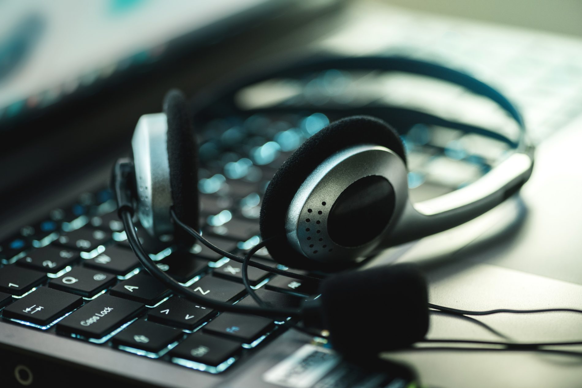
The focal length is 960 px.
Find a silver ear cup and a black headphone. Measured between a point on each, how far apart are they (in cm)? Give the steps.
Silver ear cup: pixel (152, 173), depth ≈ 34.9 cm
Black headphone: pixel (322, 202), depth ≈ 32.3 cm
Difference in the image plane ≈ 6.2 cm
Depth difference = 34.9 − 32.3 = 2.6 cm
Total distance = √(difference in the image plane² + depth difference²) = √(6.2² + 2.6²) = 6.7 cm
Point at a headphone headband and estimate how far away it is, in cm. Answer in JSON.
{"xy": [445, 203], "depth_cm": 36.3}
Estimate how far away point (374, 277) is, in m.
0.296
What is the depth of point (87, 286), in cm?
34.6
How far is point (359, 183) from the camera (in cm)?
32.8
